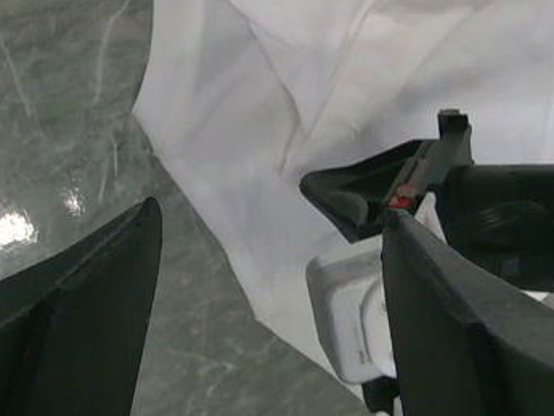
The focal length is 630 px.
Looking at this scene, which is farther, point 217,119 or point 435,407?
point 217,119

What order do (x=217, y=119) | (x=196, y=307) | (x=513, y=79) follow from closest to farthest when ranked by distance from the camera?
(x=217, y=119) → (x=196, y=307) → (x=513, y=79)

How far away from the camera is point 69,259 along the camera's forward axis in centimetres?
10.9

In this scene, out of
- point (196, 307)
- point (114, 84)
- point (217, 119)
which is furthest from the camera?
point (196, 307)

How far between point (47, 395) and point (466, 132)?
25.7 centimetres

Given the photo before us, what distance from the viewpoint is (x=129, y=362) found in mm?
129

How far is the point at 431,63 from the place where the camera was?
0.416 m

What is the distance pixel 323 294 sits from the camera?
21.4cm

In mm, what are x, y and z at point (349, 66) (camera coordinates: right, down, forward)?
(46, -89, 390)

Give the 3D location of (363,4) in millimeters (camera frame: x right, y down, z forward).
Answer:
(54, -127, 382)

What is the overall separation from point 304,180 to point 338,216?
4.4cm

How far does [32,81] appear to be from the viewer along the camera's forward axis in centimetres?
31.7

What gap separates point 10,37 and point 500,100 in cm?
32.8

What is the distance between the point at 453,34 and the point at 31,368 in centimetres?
39.2

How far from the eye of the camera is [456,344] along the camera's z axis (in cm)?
8.5

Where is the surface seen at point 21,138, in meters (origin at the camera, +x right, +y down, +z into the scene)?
(-0.131, -0.036, 0.323)

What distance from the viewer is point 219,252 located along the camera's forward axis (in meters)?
0.389

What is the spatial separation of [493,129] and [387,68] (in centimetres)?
10.7

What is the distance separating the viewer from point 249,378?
0.424m

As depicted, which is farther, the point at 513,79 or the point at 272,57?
the point at 513,79

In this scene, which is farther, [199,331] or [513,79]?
[513,79]

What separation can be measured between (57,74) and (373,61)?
0.632 ft

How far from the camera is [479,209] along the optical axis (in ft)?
0.886
